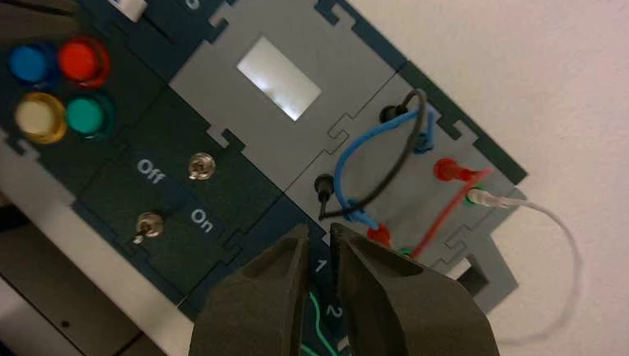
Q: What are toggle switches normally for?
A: They are used to turn something on or off by flipping a small lever.
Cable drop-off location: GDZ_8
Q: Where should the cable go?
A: The cable should go to GDZ_8.
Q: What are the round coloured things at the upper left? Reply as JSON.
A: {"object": "push buttons"}
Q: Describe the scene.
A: A dark gripper reaches over a panel made of interlocking grey, green and blue pieces, lying on a pale surface. The panel has coloured buttons, two toggle switches and a small blank window. Blue, black, red and white cables are plugged into it on the right.
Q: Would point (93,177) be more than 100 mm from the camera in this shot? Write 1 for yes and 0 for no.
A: 1
